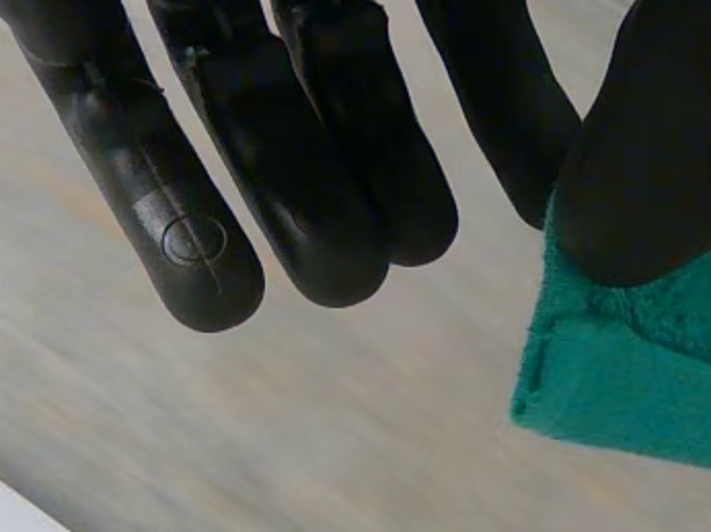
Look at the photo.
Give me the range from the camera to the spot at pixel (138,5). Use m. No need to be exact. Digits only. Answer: 0.66
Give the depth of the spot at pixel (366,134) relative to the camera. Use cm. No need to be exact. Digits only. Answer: 14
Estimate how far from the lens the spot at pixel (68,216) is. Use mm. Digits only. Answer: 665
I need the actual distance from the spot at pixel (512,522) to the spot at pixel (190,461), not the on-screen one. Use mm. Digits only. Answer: 252
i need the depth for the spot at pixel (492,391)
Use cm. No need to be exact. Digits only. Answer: 58
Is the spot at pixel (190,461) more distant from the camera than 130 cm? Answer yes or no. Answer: no
